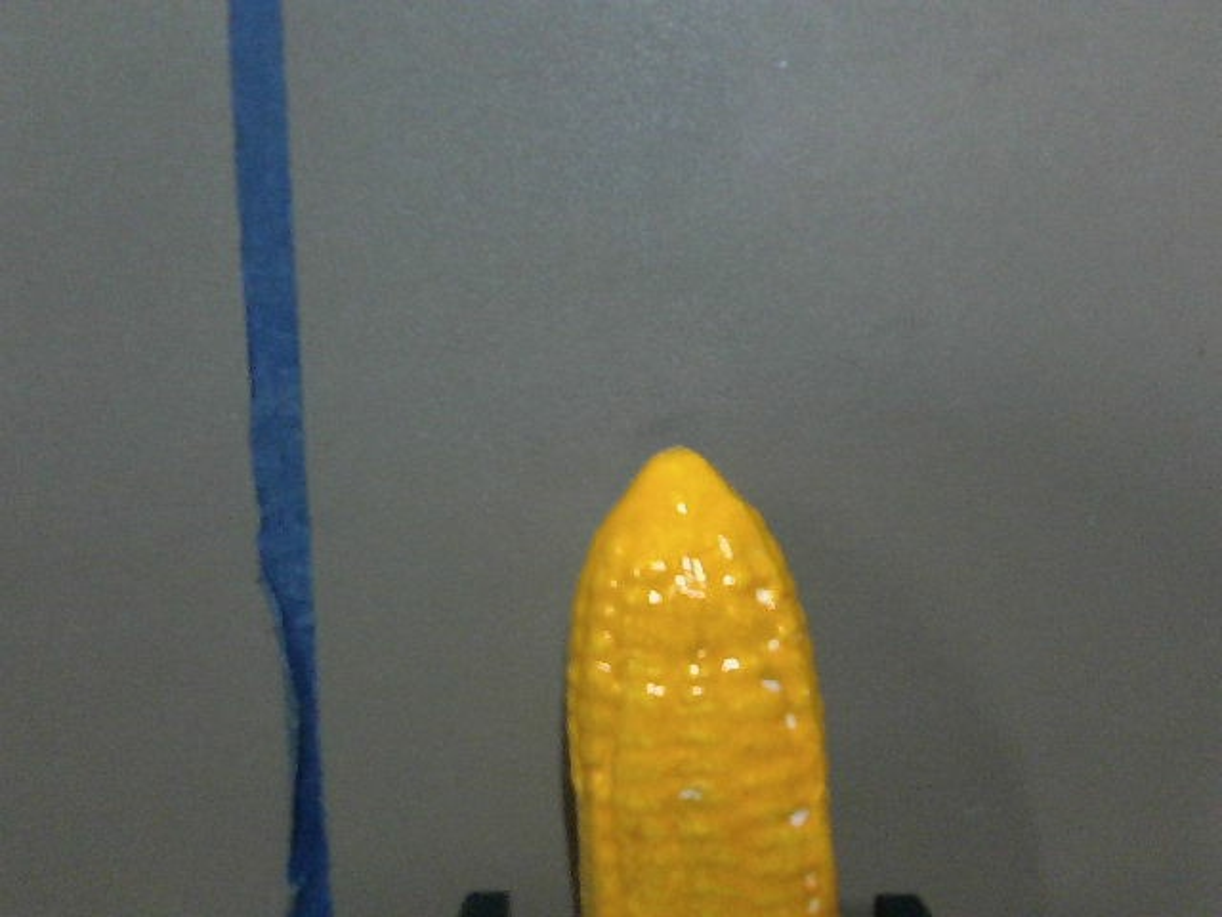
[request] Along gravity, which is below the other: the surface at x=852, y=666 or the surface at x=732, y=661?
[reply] surface at x=852, y=666
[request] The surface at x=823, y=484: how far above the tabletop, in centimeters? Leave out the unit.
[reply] 0.0
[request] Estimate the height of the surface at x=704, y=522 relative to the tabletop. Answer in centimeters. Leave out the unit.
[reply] 2.9
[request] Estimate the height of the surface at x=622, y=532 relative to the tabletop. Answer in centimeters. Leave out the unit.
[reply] 2.7
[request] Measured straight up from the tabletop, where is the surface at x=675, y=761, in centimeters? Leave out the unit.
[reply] 3.9
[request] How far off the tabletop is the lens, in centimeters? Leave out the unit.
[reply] 16.3
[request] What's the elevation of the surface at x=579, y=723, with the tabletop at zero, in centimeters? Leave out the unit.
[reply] 3.0
